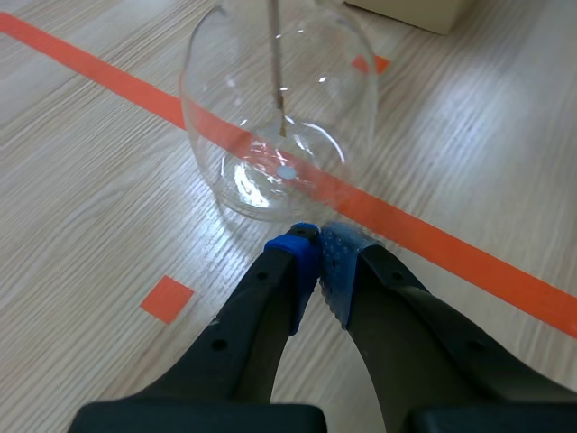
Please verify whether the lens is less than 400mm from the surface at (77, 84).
yes
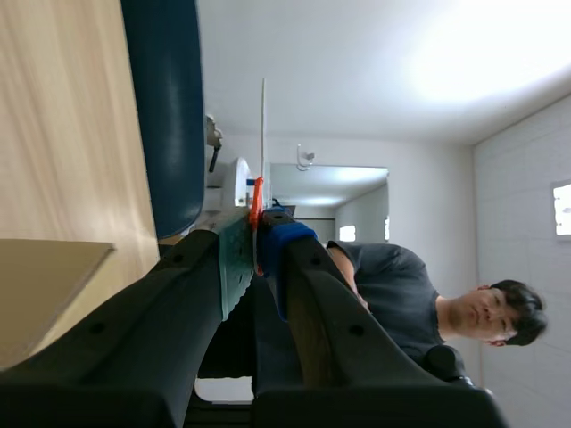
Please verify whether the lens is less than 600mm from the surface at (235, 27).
no
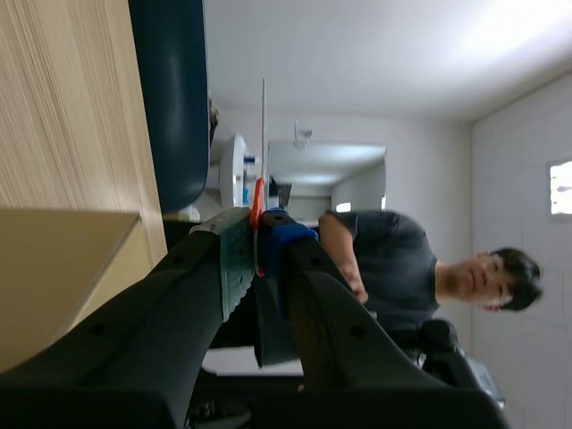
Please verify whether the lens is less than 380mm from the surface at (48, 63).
yes
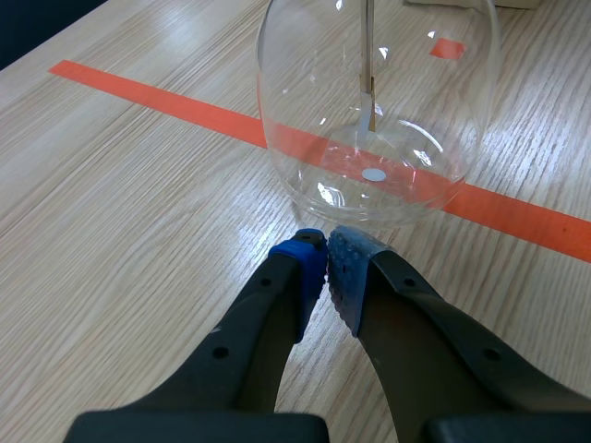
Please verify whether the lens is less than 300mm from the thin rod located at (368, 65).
yes
